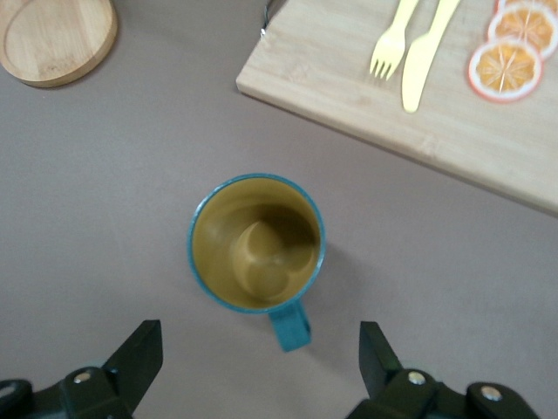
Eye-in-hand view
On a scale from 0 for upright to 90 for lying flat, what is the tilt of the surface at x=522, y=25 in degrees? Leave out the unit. 87
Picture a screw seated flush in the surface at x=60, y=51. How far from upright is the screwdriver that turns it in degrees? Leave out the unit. 1
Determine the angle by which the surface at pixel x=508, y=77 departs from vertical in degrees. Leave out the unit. 84
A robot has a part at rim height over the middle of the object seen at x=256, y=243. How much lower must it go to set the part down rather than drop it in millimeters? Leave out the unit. 96
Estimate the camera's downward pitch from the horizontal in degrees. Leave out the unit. 73
